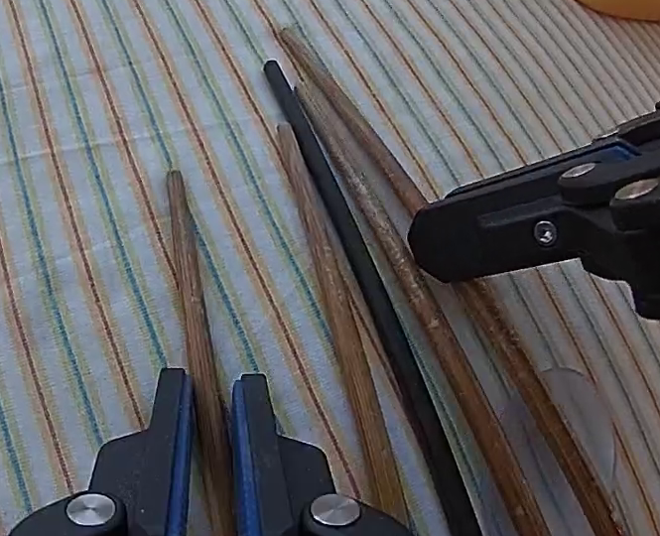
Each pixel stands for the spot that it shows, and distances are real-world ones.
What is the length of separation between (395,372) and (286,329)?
27mm

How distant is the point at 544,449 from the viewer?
0.468 feet

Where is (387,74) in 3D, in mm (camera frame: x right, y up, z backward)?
(19, 59, -183)

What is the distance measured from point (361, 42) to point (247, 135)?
0.186 ft

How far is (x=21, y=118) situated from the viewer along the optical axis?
14.2 centimetres

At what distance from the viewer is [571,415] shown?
14.9cm

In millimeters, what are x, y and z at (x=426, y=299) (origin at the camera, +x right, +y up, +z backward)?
(24, -8, -150)

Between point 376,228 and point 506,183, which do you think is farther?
point 376,228

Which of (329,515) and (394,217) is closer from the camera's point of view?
(329,515)

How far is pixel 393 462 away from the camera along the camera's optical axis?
0.427 feet

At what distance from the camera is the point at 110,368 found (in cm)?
12.3

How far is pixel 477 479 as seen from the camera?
0.136 m

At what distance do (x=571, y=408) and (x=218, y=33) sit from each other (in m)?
0.146

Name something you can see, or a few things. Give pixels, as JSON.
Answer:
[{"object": "small clear round disc", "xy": [581, 415]}]

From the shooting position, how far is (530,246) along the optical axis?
12.2 cm

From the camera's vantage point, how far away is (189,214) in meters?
0.143

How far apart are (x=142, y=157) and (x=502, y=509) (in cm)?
12.4

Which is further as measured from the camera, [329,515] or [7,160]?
[7,160]
